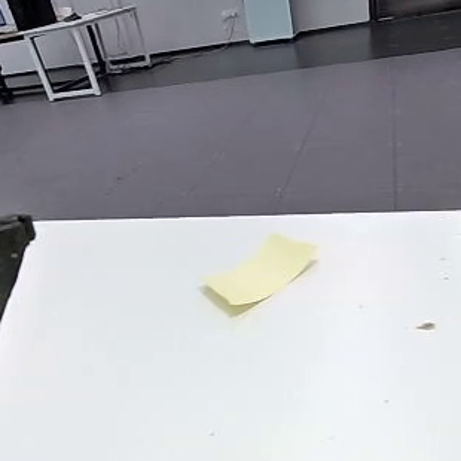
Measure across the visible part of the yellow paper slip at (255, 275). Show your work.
True span ≈ 8.4 cm
Opposite edges: (222, 298), (305, 242)
Span in the image = √((305 - 222)² + (298 - 242)²) = 100 px
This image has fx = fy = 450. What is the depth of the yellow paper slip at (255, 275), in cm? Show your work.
Distance = focal length × true span / span in the image = 450 × 8.4 / 100 = 37.8 cm
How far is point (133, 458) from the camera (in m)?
0.241
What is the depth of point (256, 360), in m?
0.281
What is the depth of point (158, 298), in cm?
35.3
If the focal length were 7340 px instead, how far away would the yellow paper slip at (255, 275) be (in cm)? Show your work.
Distance = focal length × true span / span in the image = 7340 × 8.4 / 100 = 616.6 cm
